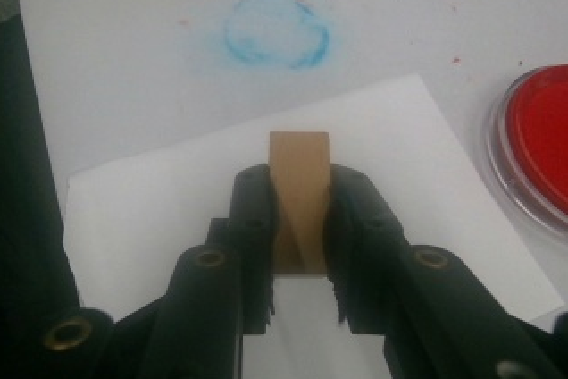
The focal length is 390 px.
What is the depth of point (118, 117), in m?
0.156
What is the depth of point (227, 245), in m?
0.077
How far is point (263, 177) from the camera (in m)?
0.098
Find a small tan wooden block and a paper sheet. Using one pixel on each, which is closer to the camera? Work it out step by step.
Small tan wooden block: at (300, 149), depth: about 9.8 cm
Paper sheet: at (145, 201), depth: about 14.3 cm
Depths: 9.8 < 14.3
Closer: small tan wooden block
